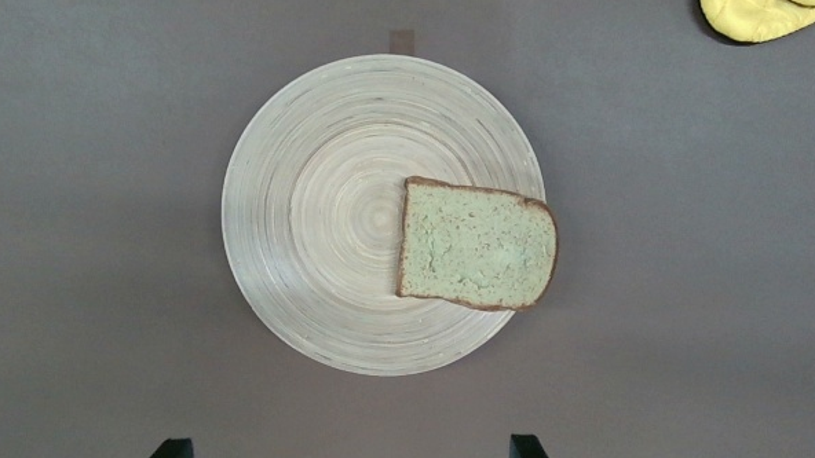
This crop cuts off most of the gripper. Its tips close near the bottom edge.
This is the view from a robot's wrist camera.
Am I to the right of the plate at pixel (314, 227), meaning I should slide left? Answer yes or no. Yes
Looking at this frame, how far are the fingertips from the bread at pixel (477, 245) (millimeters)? 338 millimeters
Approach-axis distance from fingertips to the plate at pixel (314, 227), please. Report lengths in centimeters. 36.8 centimeters
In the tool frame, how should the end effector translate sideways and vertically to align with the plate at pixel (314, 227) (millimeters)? 63 millimeters left, 48 millimeters up
